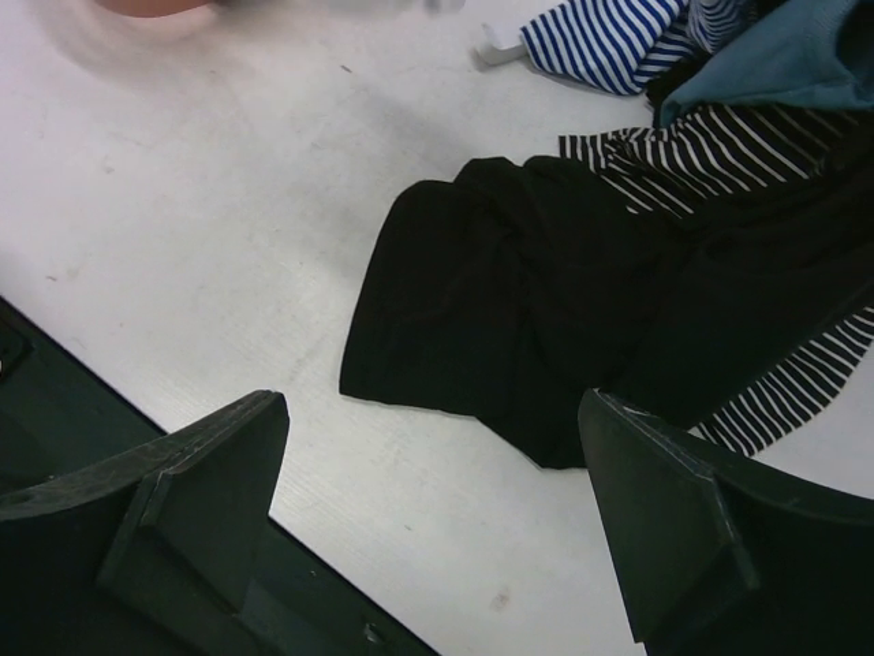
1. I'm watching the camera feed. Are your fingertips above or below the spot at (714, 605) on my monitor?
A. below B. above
B
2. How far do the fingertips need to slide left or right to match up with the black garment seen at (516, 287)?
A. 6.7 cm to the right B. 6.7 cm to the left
A
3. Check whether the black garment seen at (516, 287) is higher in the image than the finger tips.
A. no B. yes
B
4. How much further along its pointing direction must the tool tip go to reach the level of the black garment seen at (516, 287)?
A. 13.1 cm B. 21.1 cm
B
